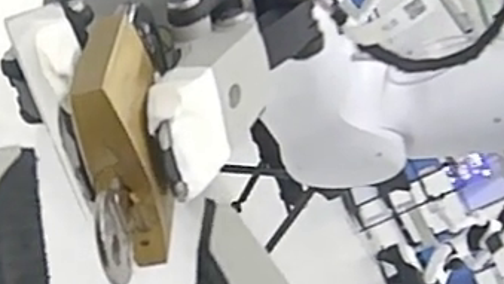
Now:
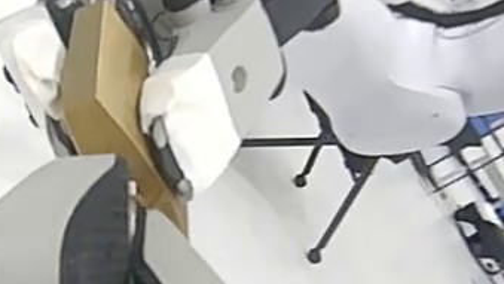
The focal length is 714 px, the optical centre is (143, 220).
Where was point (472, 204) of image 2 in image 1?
[394, 246]
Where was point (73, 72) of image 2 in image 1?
[85, 71]
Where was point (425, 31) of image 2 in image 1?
[378, 75]
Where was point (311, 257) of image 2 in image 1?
hidden
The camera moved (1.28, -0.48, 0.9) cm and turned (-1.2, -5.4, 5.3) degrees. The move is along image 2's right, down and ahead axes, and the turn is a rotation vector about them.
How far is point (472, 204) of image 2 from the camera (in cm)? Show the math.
In image 1: (394, 246)
Lens distortion: small
Without the rotation = (394, 246) rotated by (1.2, 5.4, -5.3) degrees = (473, 204)
Disparity in x = 473 - 472 = 1 px, too small to triangulate
Estimated depth ≈ 515.9 cm
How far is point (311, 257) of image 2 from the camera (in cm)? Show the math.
In image 1: hidden, so can't triangulate
Estimated depth ≈ 278.0 cm
